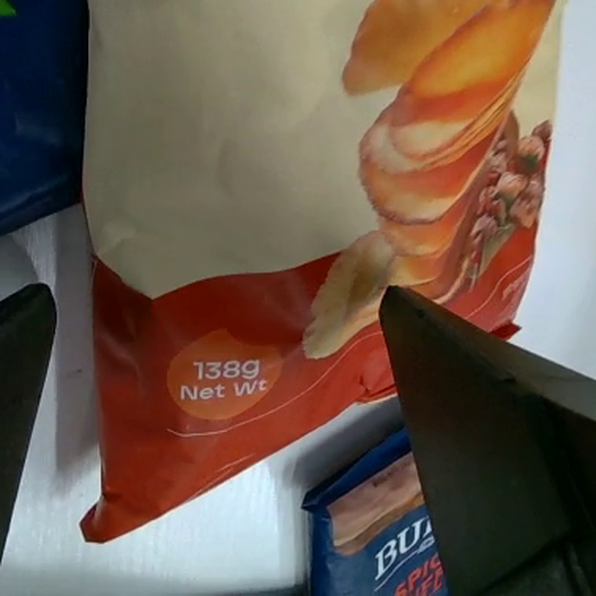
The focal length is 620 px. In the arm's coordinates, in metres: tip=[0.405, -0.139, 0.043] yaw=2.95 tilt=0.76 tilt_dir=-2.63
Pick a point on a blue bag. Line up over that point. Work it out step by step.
Blue bag: at (372, 536)
Spot straight below the gripper: (221, 303)
Gap right in the picture ≈ 0.093 m
Gap up in the picture ≈ -0.157 m
Picture right, in the arm's axes = (cos(yaw), sin(yaw)) = (cos(2.95), sin(2.95)) = (-0.982, 0.190)
Picture up, in the arm's axes = (-sin(yaw), cos(yaw)) = (-0.190, -0.982)
Move = gap right × picture right + gap up × picture up = 0.093 × (-0.982, 0.190) + (-0.157) × (-0.190, -0.982) = (-0.061, 0.172) m
Target = tip + move = (0.405, -0.139) + (-0.061, 0.172) = (0.344, 0.033) m
Distance to move = √((-0.061)² + 0.172²) = 0.182 m
Lined up to begin with (within 0.02 m)? 0.182 ≥ 0.02, so no
